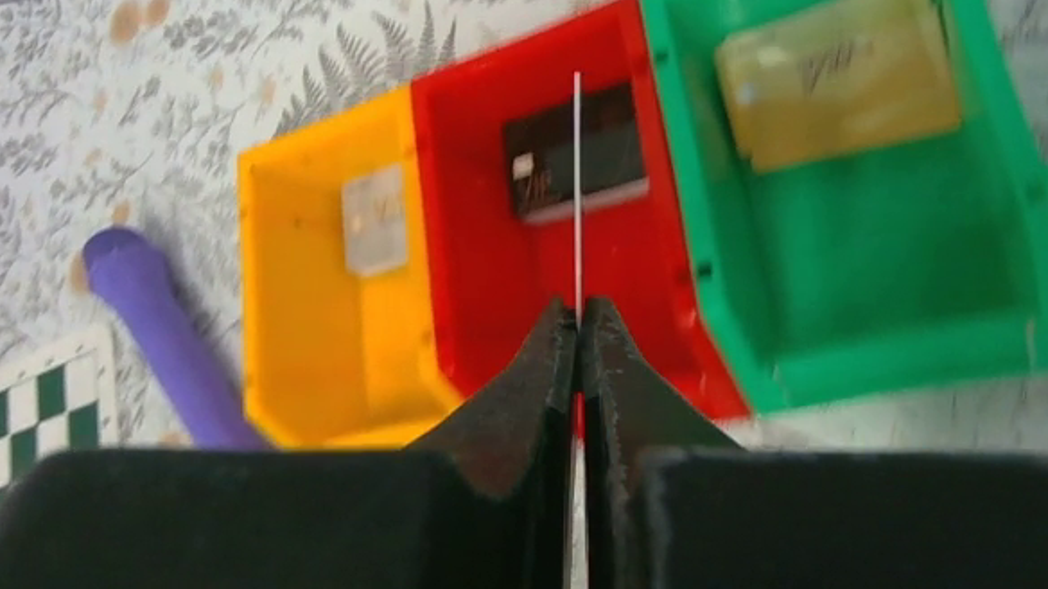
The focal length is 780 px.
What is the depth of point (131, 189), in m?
0.581
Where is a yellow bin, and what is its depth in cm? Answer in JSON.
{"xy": [347, 388], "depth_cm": 43.2}
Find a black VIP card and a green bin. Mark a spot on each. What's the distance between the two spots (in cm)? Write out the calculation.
Black VIP card: at (537, 133), depth ≈ 39.7 cm
Green bin: at (882, 257), depth ≈ 33.3 cm
Gap across the image ≈ 16.3 cm
Depth gap = 39.7 − 33.3 = 6.4 cm
Straight-line distance = √(gap across the image² + depth gap²) = √(16.3² + 6.4²) = 17.5 cm
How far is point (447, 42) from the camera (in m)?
0.467
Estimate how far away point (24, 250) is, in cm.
63.3
